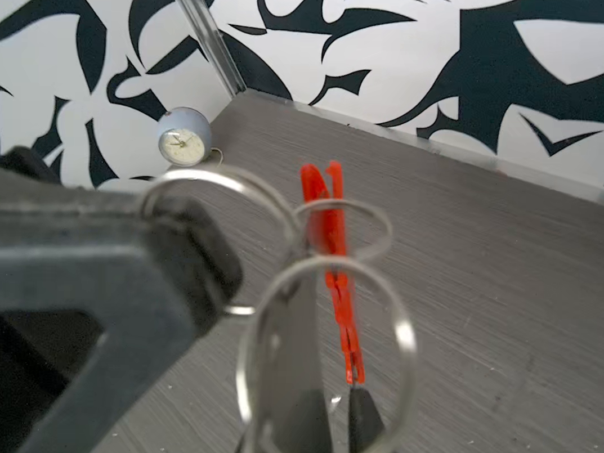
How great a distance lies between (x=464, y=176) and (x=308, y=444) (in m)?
0.463

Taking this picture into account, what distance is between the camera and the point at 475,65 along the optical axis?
421 millimetres

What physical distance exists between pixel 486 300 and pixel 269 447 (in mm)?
383

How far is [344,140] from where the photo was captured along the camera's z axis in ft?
1.908

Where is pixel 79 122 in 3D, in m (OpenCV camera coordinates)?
(-0.360, -0.161, 0.624)

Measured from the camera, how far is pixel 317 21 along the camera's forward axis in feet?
1.727

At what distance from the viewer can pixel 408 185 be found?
49.9cm

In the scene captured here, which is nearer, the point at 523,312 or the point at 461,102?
the point at 523,312

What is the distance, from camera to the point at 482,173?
47.0cm

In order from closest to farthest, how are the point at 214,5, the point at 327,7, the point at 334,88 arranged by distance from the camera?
the point at 327,7 < the point at 334,88 < the point at 214,5

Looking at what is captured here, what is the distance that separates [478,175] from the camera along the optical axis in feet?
1.545

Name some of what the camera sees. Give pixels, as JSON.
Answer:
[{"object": "keyring", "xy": [339, 294]}]

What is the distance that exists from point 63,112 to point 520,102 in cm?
65.5

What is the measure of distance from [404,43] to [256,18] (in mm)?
274

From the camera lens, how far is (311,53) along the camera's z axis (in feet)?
1.926

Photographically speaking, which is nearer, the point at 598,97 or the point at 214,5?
the point at 598,97

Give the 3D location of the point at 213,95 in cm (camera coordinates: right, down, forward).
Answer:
(-18.5, -26.1, 78.8)

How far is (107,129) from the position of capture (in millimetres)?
661
